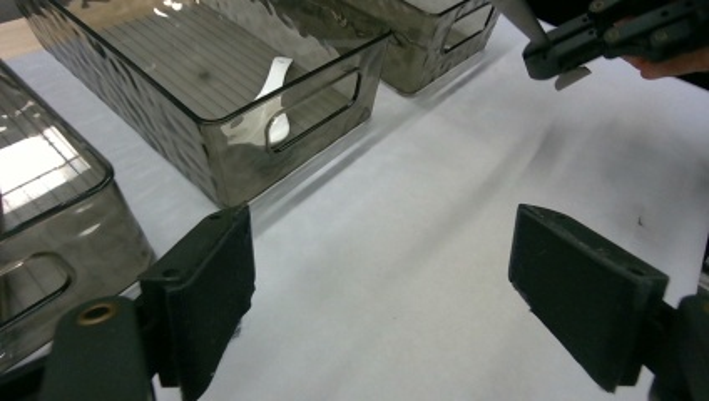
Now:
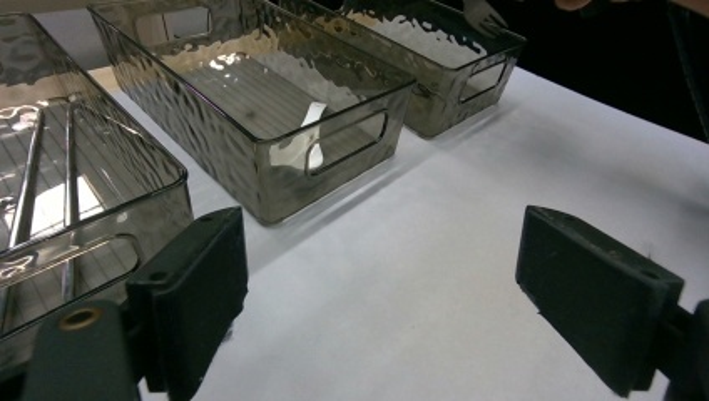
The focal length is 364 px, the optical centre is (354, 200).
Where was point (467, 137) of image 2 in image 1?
[451, 92]
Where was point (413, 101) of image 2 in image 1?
[391, 52]
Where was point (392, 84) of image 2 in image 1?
[364, 36]
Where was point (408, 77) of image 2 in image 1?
[383, 28]
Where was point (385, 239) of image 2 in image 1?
[362, 219]
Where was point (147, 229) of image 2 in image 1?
[74, 243]
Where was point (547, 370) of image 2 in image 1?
[535, 354]
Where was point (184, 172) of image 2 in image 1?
[109, 169]
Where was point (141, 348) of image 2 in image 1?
on the gripper
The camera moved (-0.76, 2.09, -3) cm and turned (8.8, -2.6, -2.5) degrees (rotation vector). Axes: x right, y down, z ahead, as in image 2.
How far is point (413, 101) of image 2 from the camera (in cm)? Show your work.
In image 1: (391, 52)
Lens distortion: small
With the camera's turn undone = (391, 52) rotated by (-8.8, 2.6, 2.5) degrees = (411, 115)
Parallax in y = 115 − 101 = 14 px
Pixels from centre = 115 − 200 = -85 px
Depth = (focal length × move down − pixels from centre × move ahead) ÷ parallax = (364 × 2.09 − (-85) × (-3)) ÷ 14 = (760.76 − 255) ÷ 14 = 505.76 ÷ 14 = 36.1 cm
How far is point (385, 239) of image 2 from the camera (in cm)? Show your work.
In image 1: (362, 219)
Lens distortion: small
With the camera's turn undone = (362, 219) rotated by (-8.8, 2.6, 2.5) degrees = (377, 277)
Parallax in y = 277 − 239 = 38 px
Pixels from centre = 277 − 200 = 77 px
Depth = (focal length × move down − pixels from centre × move ahead) ÷ parallax = (364 × 2.09 − 77 × (-3)) ÷ 38 = (760.76 − (-231)) ÷ 38 = 991.76 ÷ 38 = 26.1 cm
